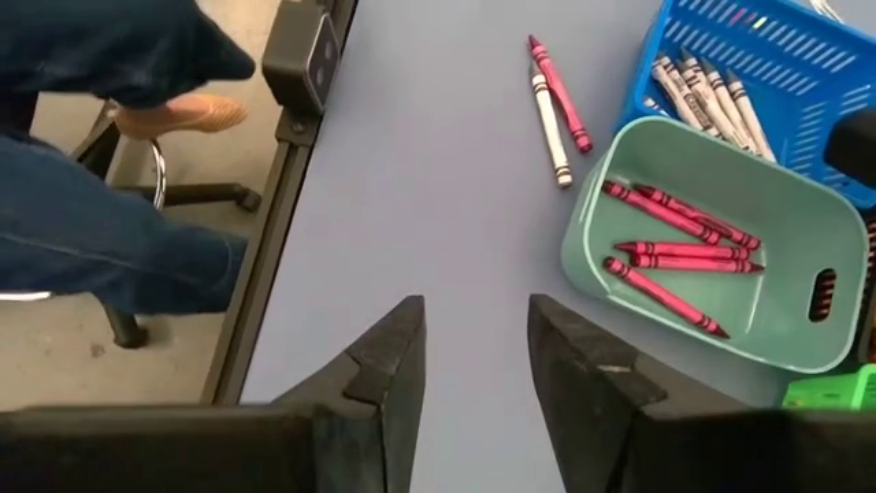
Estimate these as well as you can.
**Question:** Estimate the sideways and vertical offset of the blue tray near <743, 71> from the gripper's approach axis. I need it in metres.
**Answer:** Aligning the claw with the blue tray near <743, 71> in the end effector's frame takes 0.208 metres to the right and 0.061 metres up.

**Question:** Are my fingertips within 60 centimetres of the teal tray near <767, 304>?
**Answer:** yes

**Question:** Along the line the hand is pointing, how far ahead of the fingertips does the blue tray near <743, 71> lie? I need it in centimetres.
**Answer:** 24.7 centimetres along the approach axis.

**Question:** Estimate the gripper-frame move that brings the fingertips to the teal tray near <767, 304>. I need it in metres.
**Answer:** It's 0.198 metres to the right, 0.078 metres down and 0.156 metres forward.

